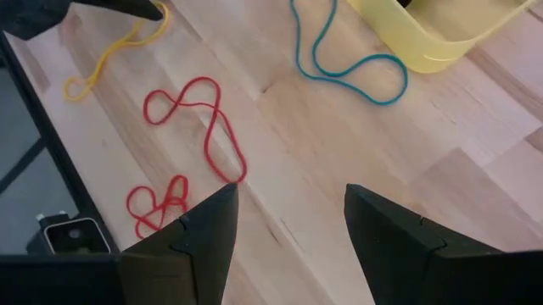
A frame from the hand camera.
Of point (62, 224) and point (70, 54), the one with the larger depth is point (70, 54).
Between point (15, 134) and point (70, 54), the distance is 116 mm.
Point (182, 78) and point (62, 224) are 161 mm apart.
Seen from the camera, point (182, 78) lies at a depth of 251 mm.
